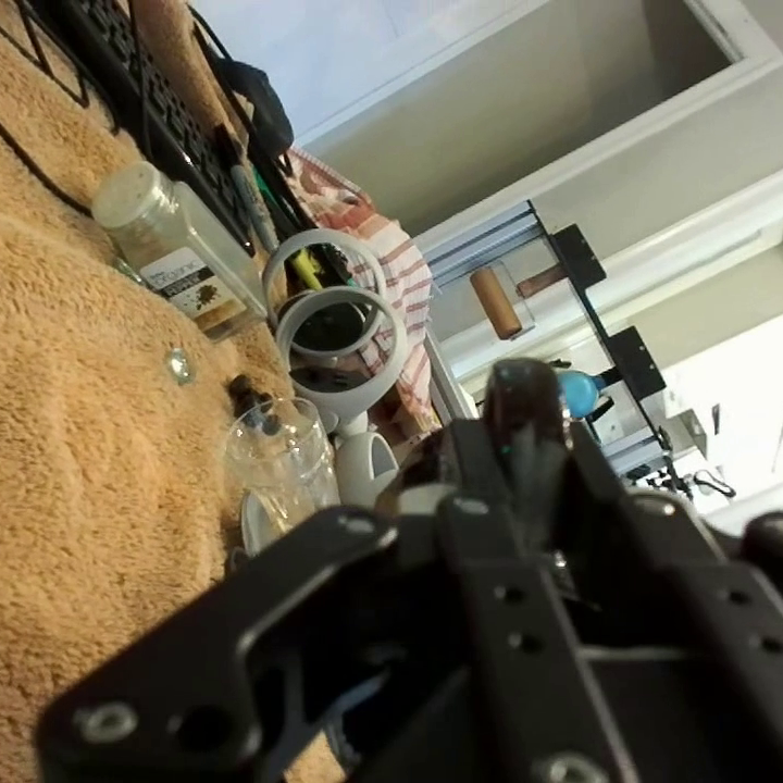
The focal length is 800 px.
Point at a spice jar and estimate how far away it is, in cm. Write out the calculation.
Pixel: (176, 246)
Edge pixels: (113, 175), (246, 325)
Size in pixels = sqrt((246 - 113)^2 + (325 - 175)^2) = 200 px
Real size: about 10.5 cm
Depth = focal length * real size / size in pixels = 800 * 10.5 / 200 = 42.0 cm
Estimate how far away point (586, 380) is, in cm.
115.3
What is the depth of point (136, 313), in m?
0.371
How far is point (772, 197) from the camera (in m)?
3.010
